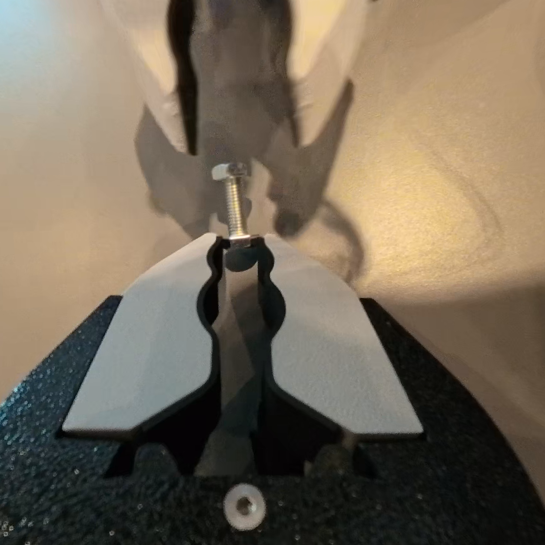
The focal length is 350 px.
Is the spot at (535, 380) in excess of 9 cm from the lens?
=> Yep.
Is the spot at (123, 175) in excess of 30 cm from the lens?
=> Nope.
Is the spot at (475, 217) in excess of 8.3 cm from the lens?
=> Yep.
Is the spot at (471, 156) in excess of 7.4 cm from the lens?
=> Yep.
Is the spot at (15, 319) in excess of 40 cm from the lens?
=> Nope.
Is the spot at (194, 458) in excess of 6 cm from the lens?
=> Yep.
